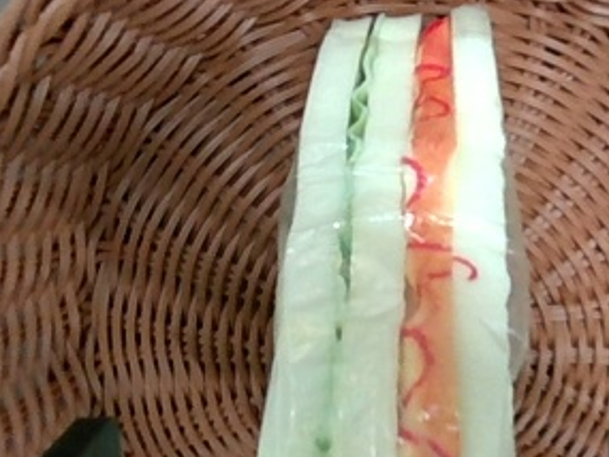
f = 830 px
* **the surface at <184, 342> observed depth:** 275 millimeters
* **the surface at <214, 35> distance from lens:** 250 millimeters
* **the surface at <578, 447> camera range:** 263 millimeters
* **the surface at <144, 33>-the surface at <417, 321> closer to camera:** The surface at <417, 321>
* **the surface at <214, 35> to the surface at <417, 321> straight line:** 120 millimeters
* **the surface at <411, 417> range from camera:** 162 millimeters
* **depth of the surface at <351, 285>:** 180 millimeters
